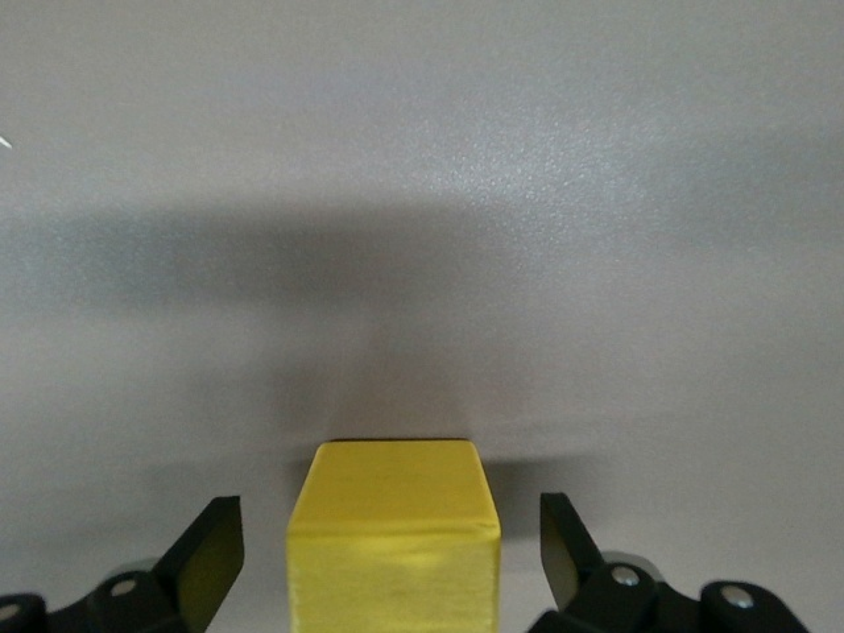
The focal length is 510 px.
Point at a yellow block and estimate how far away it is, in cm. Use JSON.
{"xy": [393, 530], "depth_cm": 12.1}
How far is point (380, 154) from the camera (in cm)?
14.5
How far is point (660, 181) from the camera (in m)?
0.148
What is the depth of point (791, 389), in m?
0.161
